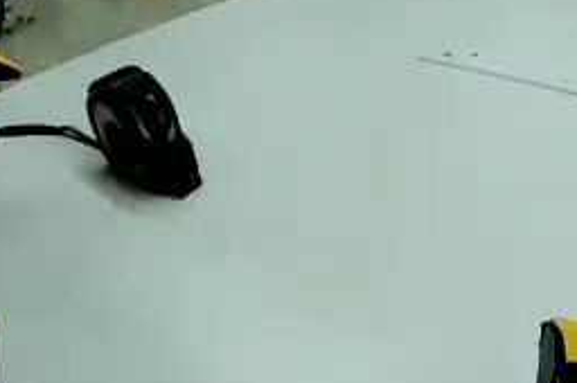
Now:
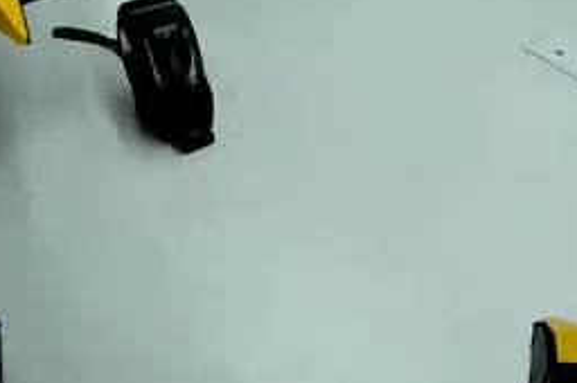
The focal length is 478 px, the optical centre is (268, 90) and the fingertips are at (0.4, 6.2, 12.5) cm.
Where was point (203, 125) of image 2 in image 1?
[194, 171]
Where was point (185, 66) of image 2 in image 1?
[168, 124]
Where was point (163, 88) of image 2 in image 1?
[152, 147]
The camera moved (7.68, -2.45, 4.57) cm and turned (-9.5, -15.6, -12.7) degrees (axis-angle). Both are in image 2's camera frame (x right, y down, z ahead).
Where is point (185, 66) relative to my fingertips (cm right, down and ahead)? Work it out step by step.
In image 1: (168, 124)
Lens distortion: small
Without the rotation = (168, 124) rotated by (9.5, 15.6, 12.7) degrees = (303, 37)
Parallax in x = 303 − 185 = 118 px
Pixels from centre = 303 − 268 = 35 px
Depth = (focal length × move right − pixels from centre × move ahead) ÷ parallax = (478 × 7.68 − 35 × 4.57) ÷ 118 = (3671.04 − 159.95) ÷ 118 = 3511.09 ÷ 118 = 29.8 cm
Right of the camera = (x − centre x) × depth ÷ focal length = (185 − 268) × 29.8 ÷ 478 = -5.2 cm
Down from the camera = (y − centre y) × depth ÷ focal length = (66 − 90) × 29.8 ÷ 478 = -1.5 cm
From the fingertips = (right, down, depth) − fingertips = (-5.2, -1.5, 29.8) − (0.4, 6.2, 12.5) = (-5.6, -7.7, 17.3) cm
Between the fingers? no
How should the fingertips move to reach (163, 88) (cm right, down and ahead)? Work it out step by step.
In image 1: (152, 147)
Lens distortion: small
Without the rotation = (152, 147) rotated by (9.5, 15.6, 12.7) degrees = (283, 55)
Parallax in x = 283 − 163 = 120 px
Pixels from centre = 283 − 268 = 15 px
Depth = (focal length × move right − pixels from centre × move ahead) ÷ parallax = (478 × 7.68 − 15 × 4.57) ÷ 120 = (3671.04 − 68.55) ÷ 120 = 3602.49 ÷ 120 = 30.0 cm
Right of the camera = (x − centre x) × depth ÷ focal length = (163 − 268) × 30.0 ÷ 478 = -6.6 cm
Down from the camera = (y − centre y) × depth ÷ focal length = (88 − 90) × 30.0 ÷ 478 = -0.1 cm
From the fingertips = (right, down, depth) − fingertips = (-6.6, -0.1, 30.0) − (0.4, 6.2, 12.5) = (-7.0, -6.3, 17.5) cm
Between the fingers? no
